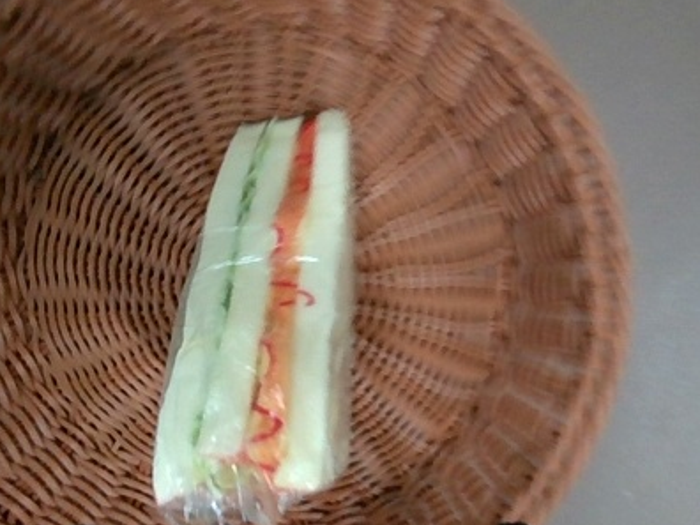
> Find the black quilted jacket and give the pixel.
not in this picture
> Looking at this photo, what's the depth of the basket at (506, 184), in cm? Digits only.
28.3
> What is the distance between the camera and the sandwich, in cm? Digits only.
23.8
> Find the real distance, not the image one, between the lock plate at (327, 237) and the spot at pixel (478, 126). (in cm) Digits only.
not in the image
